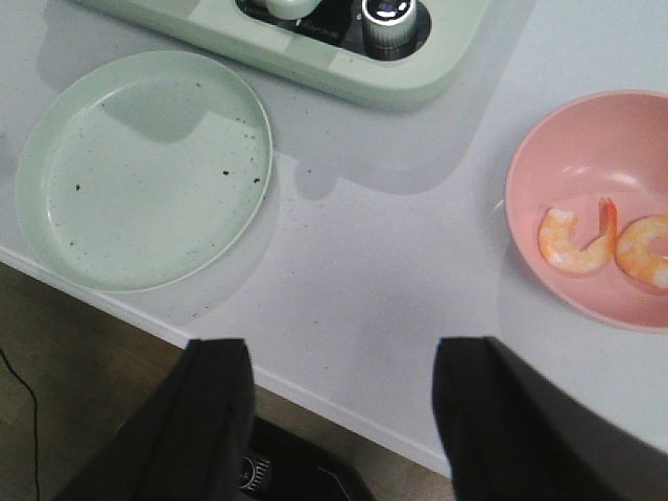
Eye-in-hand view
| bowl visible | true |
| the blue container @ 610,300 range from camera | blue container not visible |
